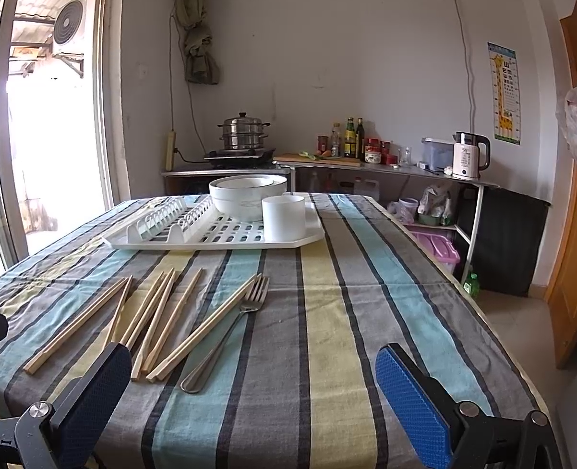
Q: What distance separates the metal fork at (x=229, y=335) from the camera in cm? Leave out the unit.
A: 25.5
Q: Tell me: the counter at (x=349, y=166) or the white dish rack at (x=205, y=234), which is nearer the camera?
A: white dish rack
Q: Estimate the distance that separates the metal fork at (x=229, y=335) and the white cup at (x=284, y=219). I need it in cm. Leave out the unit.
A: 22.3
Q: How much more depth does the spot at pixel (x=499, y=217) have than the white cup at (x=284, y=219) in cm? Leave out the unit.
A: 106.5
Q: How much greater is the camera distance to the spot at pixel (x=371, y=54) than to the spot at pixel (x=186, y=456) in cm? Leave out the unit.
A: 143.1
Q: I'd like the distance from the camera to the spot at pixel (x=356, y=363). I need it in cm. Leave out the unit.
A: 22.5
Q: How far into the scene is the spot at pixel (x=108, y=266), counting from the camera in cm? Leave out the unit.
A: 38.6
